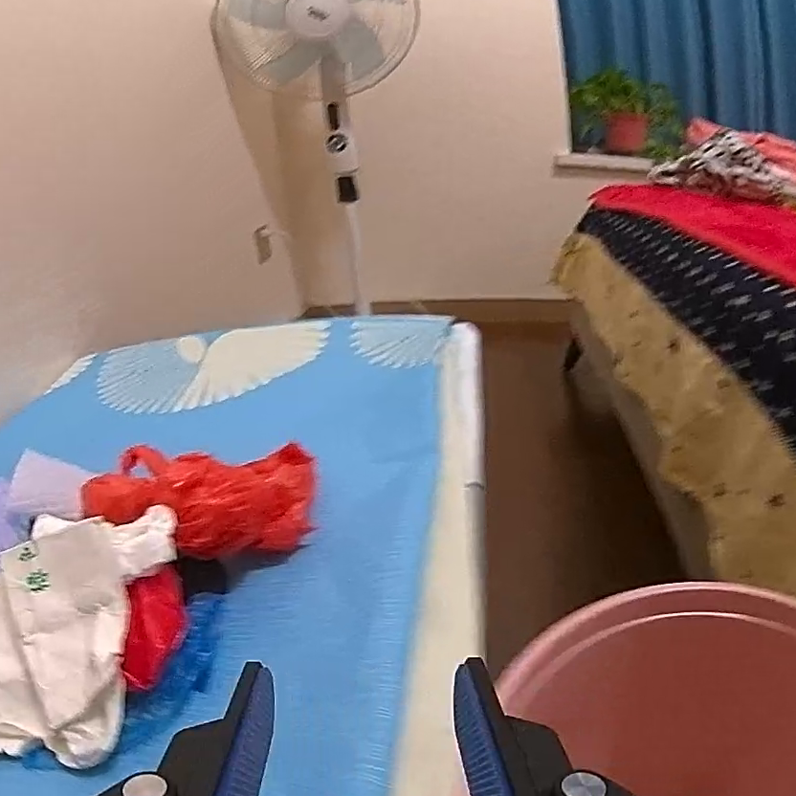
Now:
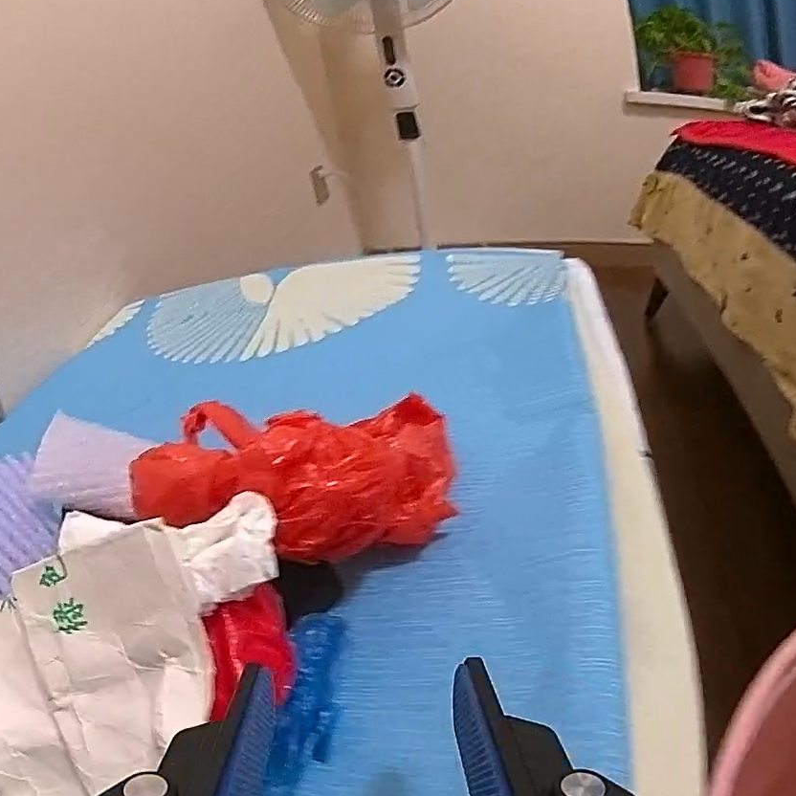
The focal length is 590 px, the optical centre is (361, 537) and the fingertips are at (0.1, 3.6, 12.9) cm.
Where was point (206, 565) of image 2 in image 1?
[128, 550]
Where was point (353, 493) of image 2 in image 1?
[228, 507]
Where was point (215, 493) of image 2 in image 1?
[138, 507]
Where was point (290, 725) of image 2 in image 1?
[181, 663]
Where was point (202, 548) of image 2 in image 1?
[126, 539]
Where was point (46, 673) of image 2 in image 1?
[19, 619]
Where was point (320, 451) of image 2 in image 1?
[208, 479]
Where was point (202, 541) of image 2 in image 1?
[127, 535]
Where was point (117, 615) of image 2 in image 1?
[69, 579]
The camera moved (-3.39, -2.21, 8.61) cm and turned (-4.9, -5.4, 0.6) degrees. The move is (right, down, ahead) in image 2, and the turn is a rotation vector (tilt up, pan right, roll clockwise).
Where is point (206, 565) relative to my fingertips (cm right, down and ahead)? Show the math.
Same point in image 1: (128, 550)
Lens distortion: small
Corrected for the turn = (128, 550) rotated by (4.9, 5.4, -0.6) degrees = (190, 502)
Disparity in y = 502 - 565 = -63 px
Pixels from centre = 502 - 537 = -35 px
Depth = (focal length × move down - pixels from centre × move ahead) / disparity = (590 × (-2.21) - (-35) × 8.61) / (-63) = (-1303.9 - (-301.35)) / (-63) = -1002.55 / (-63) = 15.9 cm
Right of the camera = (x - centre x) × depth / focal length = (206 - 361) × 15.9 / 590 = -4.2 cm
Down from the camera = (y - centre y) × depth / focal length = (565 - 537) × 15.9 / 590 = 0.8 cm
Offset = (right, down, depth) - fingertips = (-4.2, 0.8, 15.9) - (0.1, 3.6, 12.9) = (-4.3, -2.8, 3.0) cm
Between the fingers? no
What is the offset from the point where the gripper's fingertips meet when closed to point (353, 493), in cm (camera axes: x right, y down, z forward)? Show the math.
Same point in image 1: (228, 507)
Lens distortion: small
Corrected for the turn = (228, 507) rotated by (4.9, 5.4, -0.6) degrees = (284, 458)
Disparity in x = 284 - 353 = -69 px
Pixels from centre = 284 - 361 = -77 px
Depth = (focal length × move right - pixels from centre × move ahead) / disparity = (590 × (-3.39) - (-77) × 8.61) / (-69) = (-2000.1 - (-662.97)) / (-69) = -1337.13 / (-69) = 19.4 cm
Right of the camera = (x - centre x) × depth / focal length = (353 - 361) × 19.4 / 590 = -0.3 cm
Down from the camera = (y - centre y) × depth / focal length = (493 - 537) × 19.4 / 590 = -1.4 cm
Offset = (right, down, depth) - fingertips = (-0.3, -1.4, 19.4) - (0.1, 3.6, 12.9) = (-0.4, -5.0, 6.5) cm
Between the fingers? no
